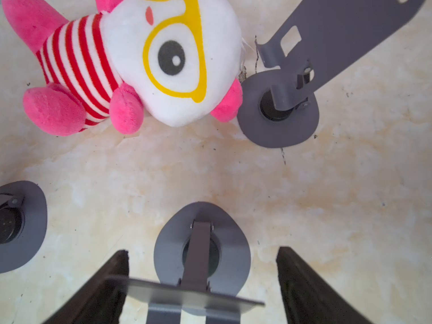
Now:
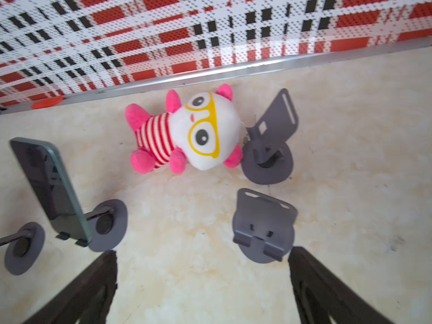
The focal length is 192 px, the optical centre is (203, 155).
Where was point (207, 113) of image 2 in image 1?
[181, 7]
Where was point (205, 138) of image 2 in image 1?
[178, 61]
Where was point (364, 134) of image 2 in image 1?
[421, 67]
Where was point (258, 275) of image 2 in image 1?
[270, 291]
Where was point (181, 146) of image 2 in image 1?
[130, 79]
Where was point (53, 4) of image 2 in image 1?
out of view
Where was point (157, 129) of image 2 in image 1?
[79, 44]
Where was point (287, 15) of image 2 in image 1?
out of view
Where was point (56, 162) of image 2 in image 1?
out of view
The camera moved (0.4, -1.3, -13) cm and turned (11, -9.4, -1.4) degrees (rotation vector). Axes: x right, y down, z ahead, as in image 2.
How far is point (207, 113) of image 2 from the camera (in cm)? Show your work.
Match in image 1: (181, 7)
Lens distortion: small, but non-square pixels can throw off triangulation
Depth by eye ~ 28.3 cm
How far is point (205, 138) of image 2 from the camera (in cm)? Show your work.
Match in image 1: (178, 61)
Lens distortion: small, but non-square pixels can throw off triangulation
Depth by eye ~ 27.9 cm
